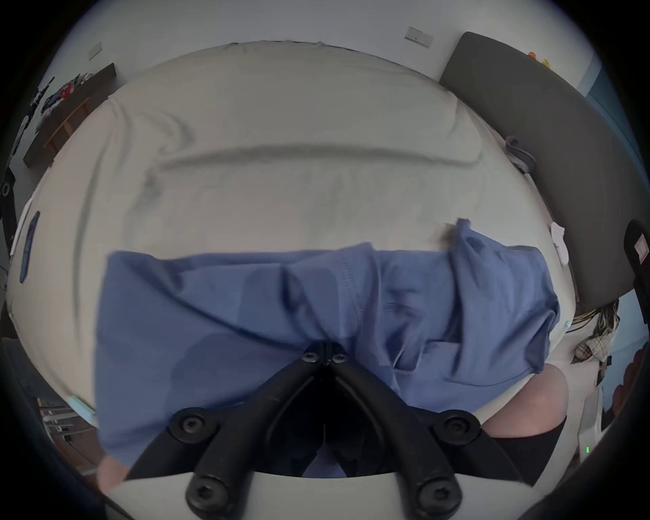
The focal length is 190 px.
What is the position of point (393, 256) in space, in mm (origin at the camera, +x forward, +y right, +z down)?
(145, 54, -3)

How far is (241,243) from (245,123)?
16.7 centimetres

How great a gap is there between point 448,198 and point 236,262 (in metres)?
0.229

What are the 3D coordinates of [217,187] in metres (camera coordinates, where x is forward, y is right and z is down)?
(0.141, -0.093, -0.063)

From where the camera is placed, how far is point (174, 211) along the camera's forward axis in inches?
4.98

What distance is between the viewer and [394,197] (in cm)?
17.1

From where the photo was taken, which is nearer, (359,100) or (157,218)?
(157,218)

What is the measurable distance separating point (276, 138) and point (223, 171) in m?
0.069

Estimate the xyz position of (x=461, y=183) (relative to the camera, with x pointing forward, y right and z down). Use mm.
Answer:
(213, 192, -109)

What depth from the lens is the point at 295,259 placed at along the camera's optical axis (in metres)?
0.130

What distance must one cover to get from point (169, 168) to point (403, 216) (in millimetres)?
239

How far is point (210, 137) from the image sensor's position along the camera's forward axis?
0.164m

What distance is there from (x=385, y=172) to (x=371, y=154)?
3.0 cm

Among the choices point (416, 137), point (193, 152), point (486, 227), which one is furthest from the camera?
point (416, 137)

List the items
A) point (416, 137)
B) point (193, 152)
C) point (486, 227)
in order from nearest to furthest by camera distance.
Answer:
point (193, 152) → point (486, 227) → point (416, 137)

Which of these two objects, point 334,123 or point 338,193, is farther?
point 334,123

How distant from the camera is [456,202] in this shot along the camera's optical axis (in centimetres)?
19.2

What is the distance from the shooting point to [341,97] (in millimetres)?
248

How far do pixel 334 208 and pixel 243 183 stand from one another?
8.1 centimetres

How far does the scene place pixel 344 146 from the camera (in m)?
0.188

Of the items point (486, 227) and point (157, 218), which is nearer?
point (157, 218)

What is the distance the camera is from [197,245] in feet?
0.400

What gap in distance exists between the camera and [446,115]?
1.138 feet
